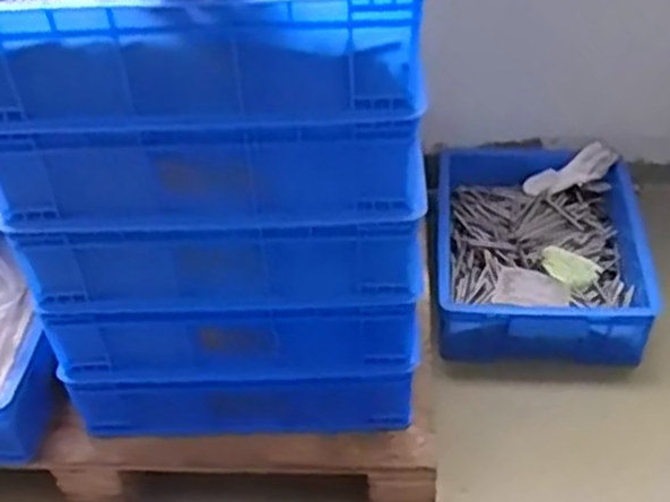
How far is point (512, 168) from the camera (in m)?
1.28
